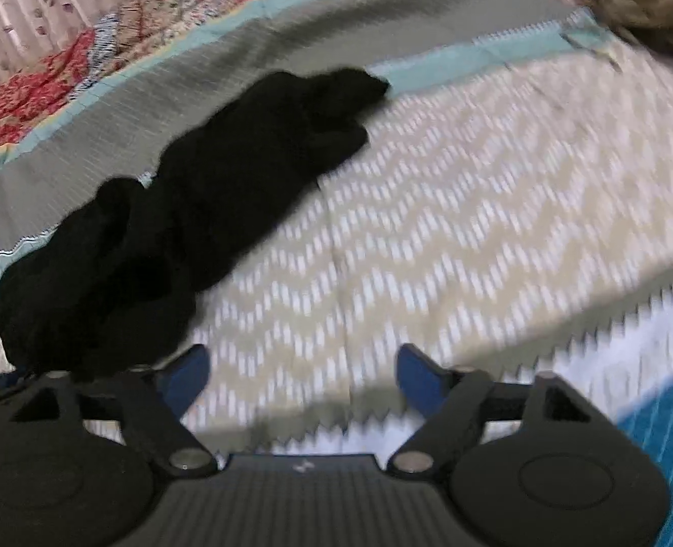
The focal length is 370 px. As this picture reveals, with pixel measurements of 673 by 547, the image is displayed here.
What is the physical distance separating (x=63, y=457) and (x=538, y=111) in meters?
0.35

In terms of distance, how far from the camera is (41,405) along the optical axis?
66 mm

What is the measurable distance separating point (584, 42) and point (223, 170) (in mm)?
428

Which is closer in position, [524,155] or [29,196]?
[524,155]

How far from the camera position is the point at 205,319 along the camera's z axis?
0.836ft

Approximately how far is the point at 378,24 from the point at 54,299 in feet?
1.72

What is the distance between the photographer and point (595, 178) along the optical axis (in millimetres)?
205

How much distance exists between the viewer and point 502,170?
23.9cm

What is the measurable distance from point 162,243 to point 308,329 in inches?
4.21

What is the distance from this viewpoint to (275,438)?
18.1 cm

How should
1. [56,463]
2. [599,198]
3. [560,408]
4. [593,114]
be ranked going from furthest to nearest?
[593,114]
[599,198]
[560,408]
[56,463]

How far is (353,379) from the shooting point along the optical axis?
0.18m

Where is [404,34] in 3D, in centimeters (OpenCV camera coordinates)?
(10.0, -32.0, 43.1)

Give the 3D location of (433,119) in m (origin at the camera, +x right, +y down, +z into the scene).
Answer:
(0.086, -0.131, 0.299)

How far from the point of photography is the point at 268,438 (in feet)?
0.60

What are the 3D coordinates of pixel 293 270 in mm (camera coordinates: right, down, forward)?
(-29, -2, 253)

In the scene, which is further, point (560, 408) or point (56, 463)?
point (560, 408)

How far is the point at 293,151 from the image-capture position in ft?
0.91

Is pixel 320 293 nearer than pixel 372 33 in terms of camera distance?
Yes

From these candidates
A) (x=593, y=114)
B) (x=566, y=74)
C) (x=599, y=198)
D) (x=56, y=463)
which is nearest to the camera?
(x=56, y=463)

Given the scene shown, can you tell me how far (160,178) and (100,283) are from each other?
10.0 centimetres

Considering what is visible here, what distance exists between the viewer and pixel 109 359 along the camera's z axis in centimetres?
22.5

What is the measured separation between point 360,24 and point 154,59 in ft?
1.10
